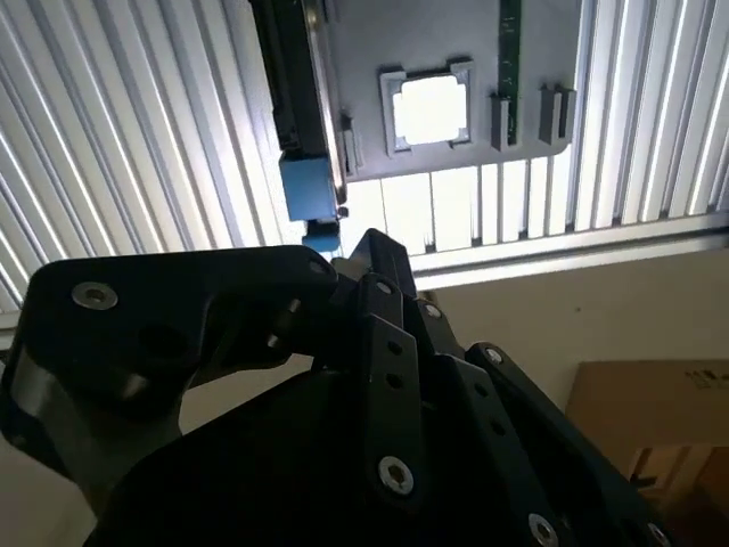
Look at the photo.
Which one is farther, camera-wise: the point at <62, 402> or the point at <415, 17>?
The point at <415, 17>.
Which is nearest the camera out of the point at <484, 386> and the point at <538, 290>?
The point at <484, 386>.
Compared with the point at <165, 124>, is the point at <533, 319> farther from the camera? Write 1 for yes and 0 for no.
1
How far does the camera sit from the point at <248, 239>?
14.6 in.
